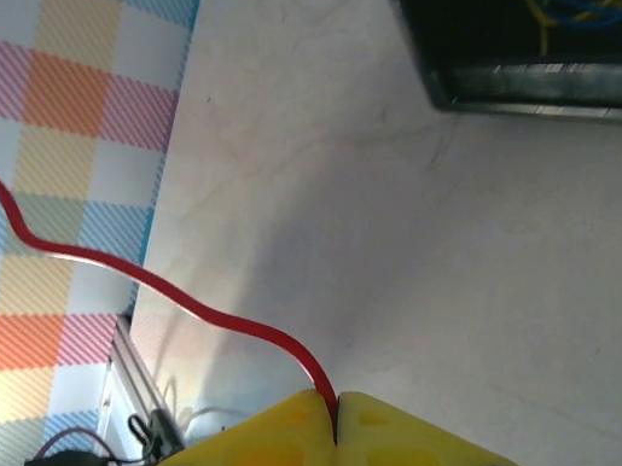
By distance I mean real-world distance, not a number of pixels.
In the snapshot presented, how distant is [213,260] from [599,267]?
0.38 m

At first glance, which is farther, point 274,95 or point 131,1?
point 131,1

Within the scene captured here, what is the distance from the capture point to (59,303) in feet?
2.27

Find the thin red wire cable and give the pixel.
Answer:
(129, 266)

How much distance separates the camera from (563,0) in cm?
20.2

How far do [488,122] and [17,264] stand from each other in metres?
0.63

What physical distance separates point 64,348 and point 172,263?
10.61 inches

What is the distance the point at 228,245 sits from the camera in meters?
0.48

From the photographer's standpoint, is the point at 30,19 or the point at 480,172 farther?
the point at 30,19

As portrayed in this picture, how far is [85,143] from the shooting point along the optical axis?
0.64m

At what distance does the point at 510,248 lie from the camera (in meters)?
0.24

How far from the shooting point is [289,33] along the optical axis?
1.403ft

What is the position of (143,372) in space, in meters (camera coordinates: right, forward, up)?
(-0.224, 0.636, -0.186)

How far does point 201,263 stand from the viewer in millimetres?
525

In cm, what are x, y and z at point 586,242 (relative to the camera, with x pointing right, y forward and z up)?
(12.4, 20.8, -0.4)

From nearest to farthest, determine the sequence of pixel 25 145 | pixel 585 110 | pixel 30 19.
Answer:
pixel 585 110 < pixel 30 19 < pixel 25 145

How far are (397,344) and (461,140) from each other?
128 mm

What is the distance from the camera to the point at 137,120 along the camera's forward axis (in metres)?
0.67
